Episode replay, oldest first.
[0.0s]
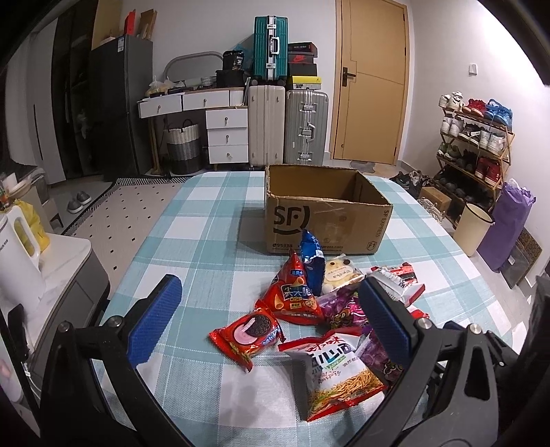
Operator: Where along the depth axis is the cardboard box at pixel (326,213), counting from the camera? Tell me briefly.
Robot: Depth: 299 millimeters.
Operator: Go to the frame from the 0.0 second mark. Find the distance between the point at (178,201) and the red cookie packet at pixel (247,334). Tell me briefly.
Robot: Around 394 millimeters, point to point.
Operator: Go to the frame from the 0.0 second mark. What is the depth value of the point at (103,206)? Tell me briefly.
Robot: 1327 millimeters, roughly.
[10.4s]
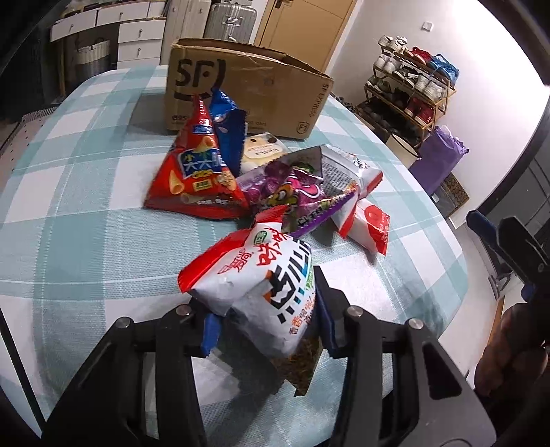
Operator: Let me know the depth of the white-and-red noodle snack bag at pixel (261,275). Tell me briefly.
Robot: Depth: 80 millimeters.
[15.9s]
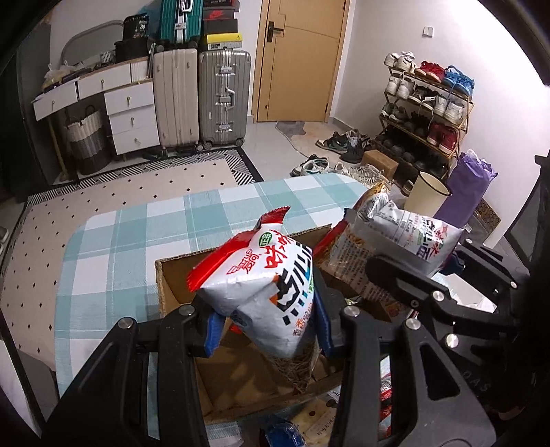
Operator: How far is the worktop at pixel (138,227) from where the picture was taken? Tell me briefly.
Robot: Estimated at 333 millimeters.
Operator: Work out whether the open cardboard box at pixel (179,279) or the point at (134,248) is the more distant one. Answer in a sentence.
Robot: The point at (134,248) is deeper.
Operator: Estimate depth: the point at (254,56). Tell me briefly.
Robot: 1509 millimeters, roughly.
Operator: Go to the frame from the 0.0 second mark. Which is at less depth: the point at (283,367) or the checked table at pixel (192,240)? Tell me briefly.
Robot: Closer: the point at (283,367)
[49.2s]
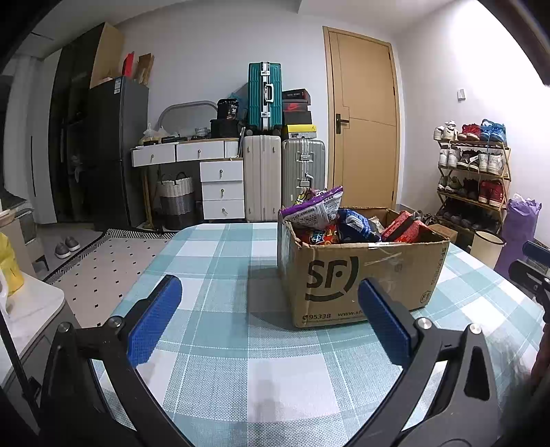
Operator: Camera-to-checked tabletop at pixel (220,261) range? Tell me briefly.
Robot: Close to 371 millimeters.
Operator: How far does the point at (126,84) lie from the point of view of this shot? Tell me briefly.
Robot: Somewhere near 1276 millimeters.
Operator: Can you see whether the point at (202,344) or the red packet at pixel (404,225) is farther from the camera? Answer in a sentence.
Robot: The farther one is the red packet at pixel (404,225).
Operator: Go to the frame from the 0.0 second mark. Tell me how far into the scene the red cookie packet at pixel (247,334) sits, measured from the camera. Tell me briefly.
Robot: Somewhere near 200 millimeters.
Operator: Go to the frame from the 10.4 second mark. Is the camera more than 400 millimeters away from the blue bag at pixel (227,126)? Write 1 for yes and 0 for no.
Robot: 0
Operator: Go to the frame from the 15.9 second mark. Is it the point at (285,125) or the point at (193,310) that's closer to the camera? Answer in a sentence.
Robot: The point at (193,310) is in front.
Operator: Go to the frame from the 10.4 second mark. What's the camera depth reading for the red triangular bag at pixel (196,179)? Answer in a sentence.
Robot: Its depth is about 147 millimeters.
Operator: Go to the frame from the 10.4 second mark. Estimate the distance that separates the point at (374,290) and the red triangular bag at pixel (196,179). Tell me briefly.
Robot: About 179 millimeters.
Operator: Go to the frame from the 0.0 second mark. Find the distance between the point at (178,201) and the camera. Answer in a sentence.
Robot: I'd say 497 millimeters.
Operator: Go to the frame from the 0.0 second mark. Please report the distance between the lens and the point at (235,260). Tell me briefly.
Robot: Close to 335 millimeters.
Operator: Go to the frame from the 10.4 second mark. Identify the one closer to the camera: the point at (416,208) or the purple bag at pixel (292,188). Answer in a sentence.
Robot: That's the purple bag at pixel (292,188).
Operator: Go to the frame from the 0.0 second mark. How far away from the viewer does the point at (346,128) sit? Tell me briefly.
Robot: Estimated at 2098 millimeters.
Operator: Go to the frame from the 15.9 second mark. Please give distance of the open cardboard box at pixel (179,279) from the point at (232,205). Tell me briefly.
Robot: Straight line: 218 millimeters.
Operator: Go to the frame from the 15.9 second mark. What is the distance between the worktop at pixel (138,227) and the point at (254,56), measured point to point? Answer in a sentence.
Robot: It's about 1872 millimeters.
